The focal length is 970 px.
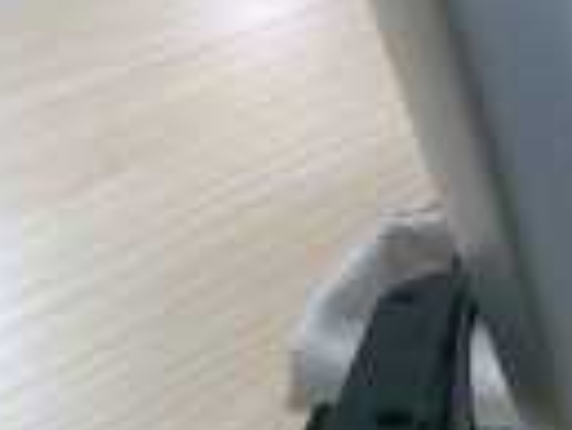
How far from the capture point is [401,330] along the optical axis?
90mm

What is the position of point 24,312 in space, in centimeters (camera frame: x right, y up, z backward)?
(-7.8, -3.1, -32.5)

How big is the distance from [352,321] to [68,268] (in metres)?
0.106

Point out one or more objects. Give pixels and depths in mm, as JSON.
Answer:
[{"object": "lamp post", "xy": [529, 192], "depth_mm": 72}]

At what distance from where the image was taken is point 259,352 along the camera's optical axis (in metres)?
0.295

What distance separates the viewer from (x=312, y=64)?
1.429 ft

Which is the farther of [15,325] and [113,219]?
[113,219]

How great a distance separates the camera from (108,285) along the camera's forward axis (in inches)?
13.00

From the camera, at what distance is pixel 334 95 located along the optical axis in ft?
1.353

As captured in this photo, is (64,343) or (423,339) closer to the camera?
(423,339)

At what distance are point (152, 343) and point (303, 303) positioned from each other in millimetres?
46

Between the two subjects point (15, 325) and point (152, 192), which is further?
point (152, 192)

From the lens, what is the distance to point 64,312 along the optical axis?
32.3 centimetres

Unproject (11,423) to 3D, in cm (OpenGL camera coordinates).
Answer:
(-7.3, -5.8, -28.7)

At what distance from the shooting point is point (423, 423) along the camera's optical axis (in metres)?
0.074

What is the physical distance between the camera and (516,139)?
0.070 m

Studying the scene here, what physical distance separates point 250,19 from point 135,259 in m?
0.176

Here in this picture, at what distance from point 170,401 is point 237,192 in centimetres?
10.1
